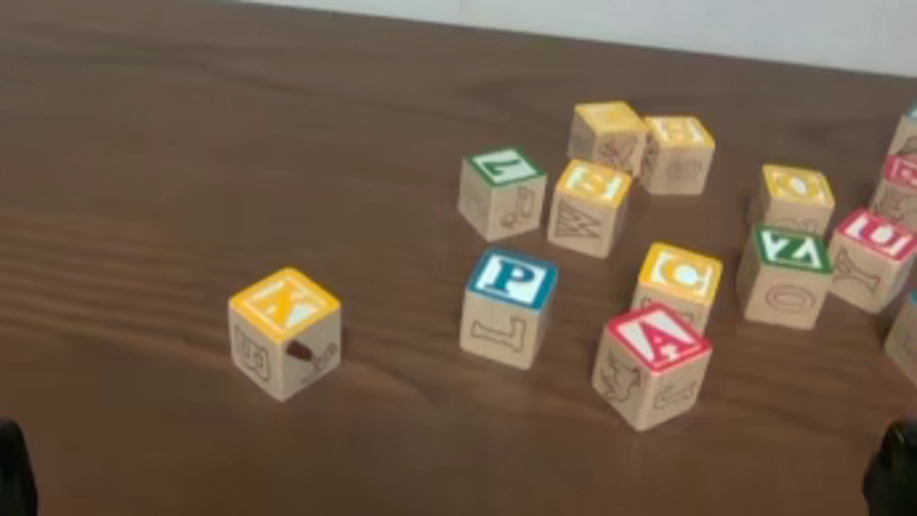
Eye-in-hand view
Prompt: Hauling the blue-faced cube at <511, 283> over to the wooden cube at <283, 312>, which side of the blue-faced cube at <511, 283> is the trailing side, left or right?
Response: right

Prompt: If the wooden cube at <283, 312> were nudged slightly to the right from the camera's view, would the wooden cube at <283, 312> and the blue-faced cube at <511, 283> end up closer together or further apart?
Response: closer together

